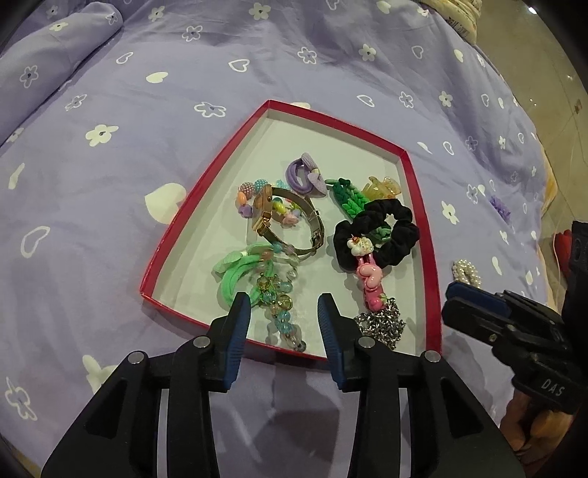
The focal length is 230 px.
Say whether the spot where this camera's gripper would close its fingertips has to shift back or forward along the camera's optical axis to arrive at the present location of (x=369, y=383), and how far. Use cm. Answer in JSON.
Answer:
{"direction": "back", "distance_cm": 7.4}

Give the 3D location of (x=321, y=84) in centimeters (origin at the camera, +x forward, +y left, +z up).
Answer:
(33.5, -6.8, 28.4)

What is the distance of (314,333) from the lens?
0.149 meters

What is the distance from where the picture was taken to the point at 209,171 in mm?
176

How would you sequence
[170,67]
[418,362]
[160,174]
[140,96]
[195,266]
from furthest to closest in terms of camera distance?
[170,67], [140,96], [160,174], [195,266], [418,362]

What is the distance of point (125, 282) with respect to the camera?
0.129 metres

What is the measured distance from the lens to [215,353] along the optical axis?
0.247 feet

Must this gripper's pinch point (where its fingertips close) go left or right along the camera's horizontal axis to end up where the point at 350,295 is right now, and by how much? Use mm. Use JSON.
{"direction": "right", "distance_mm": 53}

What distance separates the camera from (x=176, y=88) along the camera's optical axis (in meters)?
0.249

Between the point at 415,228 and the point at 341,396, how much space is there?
15.6cm

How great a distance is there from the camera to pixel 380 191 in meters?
0.215

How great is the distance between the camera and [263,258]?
16.1 cm

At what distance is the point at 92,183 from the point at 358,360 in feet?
0.810

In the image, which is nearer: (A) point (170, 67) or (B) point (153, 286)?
(B) point (153, 286)

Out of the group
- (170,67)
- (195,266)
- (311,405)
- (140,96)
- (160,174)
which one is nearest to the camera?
(311,405)

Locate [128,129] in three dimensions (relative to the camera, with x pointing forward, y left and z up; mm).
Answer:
(194, 181, 132)

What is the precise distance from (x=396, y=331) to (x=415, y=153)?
0.317 metres

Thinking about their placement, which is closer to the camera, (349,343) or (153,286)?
(349,343)

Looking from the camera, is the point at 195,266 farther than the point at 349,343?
Yes

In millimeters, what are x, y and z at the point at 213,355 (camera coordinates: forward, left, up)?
(74, 26, -42)

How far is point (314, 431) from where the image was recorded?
10.3 cm

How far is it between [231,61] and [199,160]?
26.1 centimetres

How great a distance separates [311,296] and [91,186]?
223 millimetres

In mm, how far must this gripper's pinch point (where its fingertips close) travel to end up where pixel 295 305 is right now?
31

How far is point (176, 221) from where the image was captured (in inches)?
5.72

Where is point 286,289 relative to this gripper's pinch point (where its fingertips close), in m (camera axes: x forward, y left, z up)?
(0.031, -0.002, 0.001)

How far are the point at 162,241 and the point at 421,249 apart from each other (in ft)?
0.738
